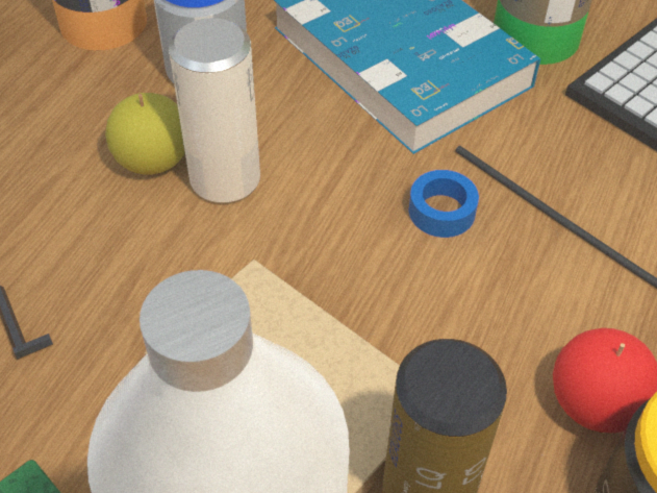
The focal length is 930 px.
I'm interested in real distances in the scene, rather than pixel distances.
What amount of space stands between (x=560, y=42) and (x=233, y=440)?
0.591 metres

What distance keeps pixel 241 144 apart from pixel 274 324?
0.132 meters

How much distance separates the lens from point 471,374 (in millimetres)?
447

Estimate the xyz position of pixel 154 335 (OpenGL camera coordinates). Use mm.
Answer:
(-47, -24, -250)

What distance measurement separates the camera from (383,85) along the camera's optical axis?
72.4cm

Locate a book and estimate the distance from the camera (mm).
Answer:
[405, 48], 752 mm

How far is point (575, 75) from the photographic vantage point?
77.9 centimetres

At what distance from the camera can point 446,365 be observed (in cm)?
45.0

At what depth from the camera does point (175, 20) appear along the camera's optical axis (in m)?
0.702

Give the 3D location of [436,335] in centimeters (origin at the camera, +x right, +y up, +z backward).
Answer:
(7.2, -5.9, -62.0)

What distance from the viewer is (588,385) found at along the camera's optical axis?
0.541m

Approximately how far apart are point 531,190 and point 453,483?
292mm

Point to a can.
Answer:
(440, 435)

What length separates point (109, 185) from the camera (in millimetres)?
700

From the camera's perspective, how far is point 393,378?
0.575m
